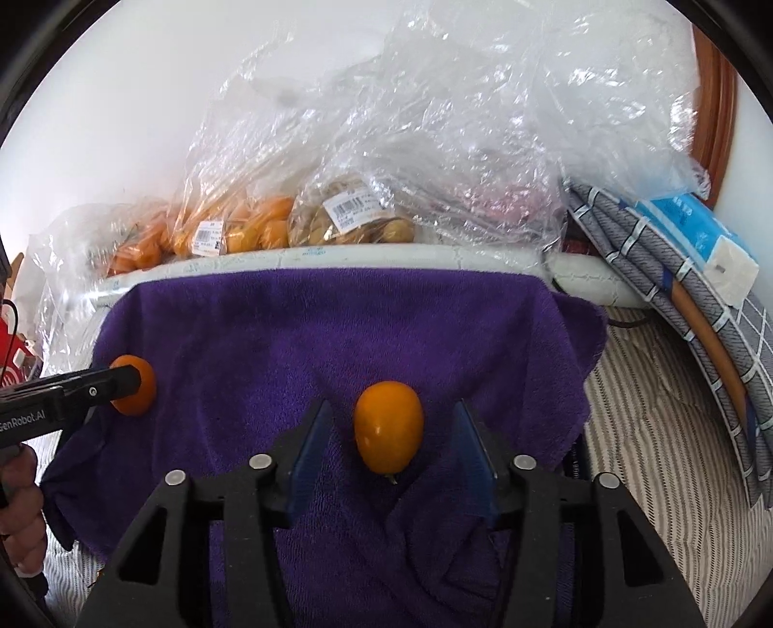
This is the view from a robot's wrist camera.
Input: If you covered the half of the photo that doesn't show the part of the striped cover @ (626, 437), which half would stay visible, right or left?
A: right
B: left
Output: A
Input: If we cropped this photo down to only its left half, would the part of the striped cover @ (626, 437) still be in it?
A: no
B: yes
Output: A
